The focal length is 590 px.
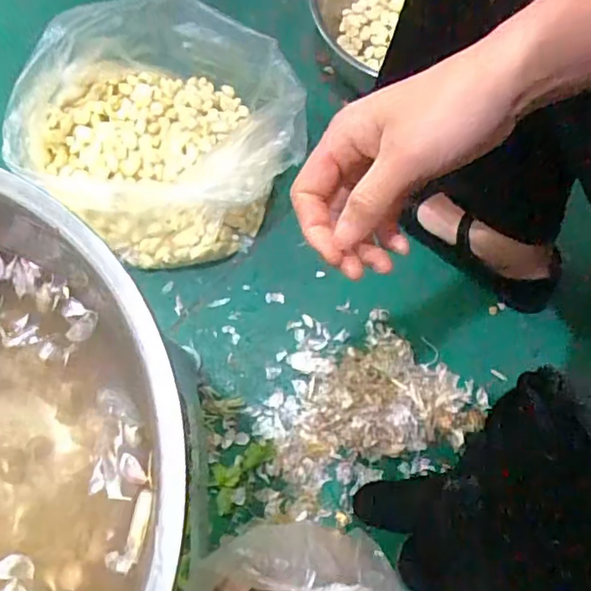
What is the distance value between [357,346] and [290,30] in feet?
1.50

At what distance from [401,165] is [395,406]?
15.45 inches

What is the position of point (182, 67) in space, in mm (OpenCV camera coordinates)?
(-135, -274, 695)

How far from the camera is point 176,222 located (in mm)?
648

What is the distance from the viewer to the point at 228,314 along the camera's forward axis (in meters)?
0.66

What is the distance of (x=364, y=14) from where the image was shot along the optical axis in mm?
757

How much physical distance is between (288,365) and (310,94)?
1.160 ft

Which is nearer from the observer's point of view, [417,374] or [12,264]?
[12,264]

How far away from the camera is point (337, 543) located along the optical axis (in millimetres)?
558

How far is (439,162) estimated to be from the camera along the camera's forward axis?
10.75 inches

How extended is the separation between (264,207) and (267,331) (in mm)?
141

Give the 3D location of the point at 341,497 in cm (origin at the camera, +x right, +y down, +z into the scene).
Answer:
(4.8, 20.9, 61.2)

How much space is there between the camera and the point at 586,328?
26.23 inches

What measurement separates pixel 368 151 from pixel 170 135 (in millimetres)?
451

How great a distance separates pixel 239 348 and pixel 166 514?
42.6 cm

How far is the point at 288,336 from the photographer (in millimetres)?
658

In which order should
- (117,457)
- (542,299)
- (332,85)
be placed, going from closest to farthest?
1. (117,457)
2. (542,299)
3. (332,85)

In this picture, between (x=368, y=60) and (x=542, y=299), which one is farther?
(x=368, y=60)

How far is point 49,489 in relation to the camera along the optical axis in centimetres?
30.4

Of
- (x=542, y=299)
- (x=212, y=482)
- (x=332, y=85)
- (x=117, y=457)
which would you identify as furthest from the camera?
(x=332, y=85)

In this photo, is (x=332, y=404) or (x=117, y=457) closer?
(x=117, y=457)

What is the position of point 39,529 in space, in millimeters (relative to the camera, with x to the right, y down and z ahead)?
(-128, 117, 295)

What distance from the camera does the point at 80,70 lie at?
2.208 feet
